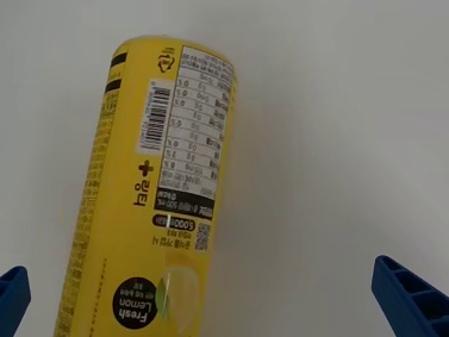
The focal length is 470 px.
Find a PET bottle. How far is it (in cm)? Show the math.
Pixel: (143, 235)
Edges: (66, 269), (204, 295)
Size in the image = sqrt((204 - 66)^2 + (295 - 269)^2) = 140 px
Actual size ≈ 6.1 cm
Depth = focal length * actual size / size in the image = 470 * 6.1 / 140 = 20.5 cm
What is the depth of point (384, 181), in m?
0.23
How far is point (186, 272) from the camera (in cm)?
19.5
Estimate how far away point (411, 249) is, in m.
0.22
